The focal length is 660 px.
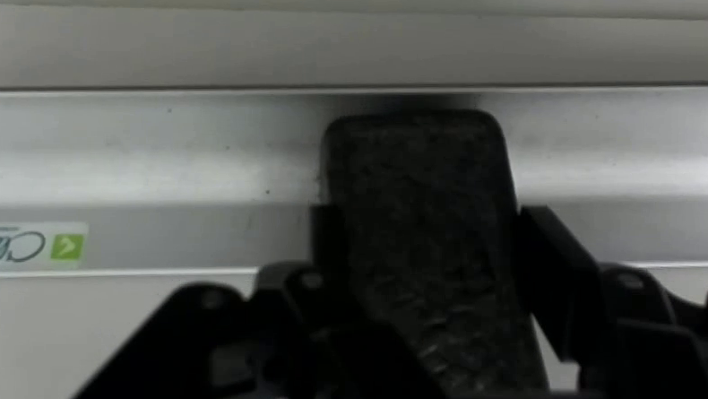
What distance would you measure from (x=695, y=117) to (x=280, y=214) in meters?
0.13

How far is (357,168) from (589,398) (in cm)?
8.4

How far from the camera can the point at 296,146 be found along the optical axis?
200 mm

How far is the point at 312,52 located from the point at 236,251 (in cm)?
9.8

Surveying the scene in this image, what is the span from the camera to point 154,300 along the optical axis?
201 mm

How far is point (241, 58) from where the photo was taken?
0.856ft

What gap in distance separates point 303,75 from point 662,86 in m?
0.13

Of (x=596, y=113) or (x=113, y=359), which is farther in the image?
(x=596, y=113)

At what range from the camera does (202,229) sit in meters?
0.21

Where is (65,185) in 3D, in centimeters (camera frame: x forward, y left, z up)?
(20.4, 9.2, 0.5)

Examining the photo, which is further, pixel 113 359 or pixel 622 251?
pixel 622 251

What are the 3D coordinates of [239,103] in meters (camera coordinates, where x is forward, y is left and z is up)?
(0.181, 0.032, 0.027)

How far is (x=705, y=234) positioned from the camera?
22.7 centimetres

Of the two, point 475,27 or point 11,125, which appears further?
point 475,27

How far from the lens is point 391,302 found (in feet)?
0.51

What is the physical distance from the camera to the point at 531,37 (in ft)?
0.93

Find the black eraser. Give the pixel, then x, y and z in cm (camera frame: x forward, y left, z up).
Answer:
(427,210), at (16.5, -1.8, -0.3)

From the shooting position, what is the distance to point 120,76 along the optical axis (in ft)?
0.82
